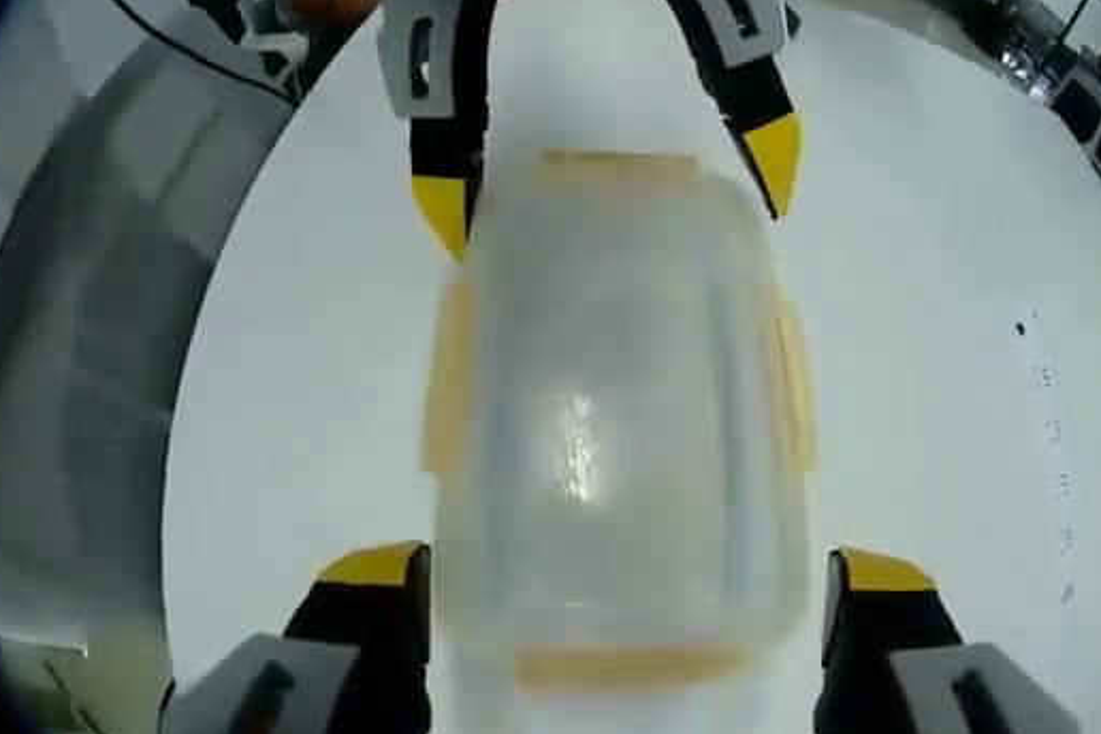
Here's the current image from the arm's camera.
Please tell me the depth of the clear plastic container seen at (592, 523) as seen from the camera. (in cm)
16.0
